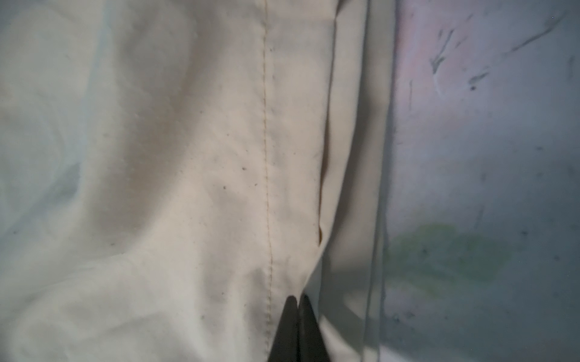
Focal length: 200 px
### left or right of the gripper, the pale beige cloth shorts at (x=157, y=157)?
Left.

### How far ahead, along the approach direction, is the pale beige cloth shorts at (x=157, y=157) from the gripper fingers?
0.025m.

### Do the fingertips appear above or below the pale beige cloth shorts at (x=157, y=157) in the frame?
Below.

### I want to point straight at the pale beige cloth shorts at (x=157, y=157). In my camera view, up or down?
Up.

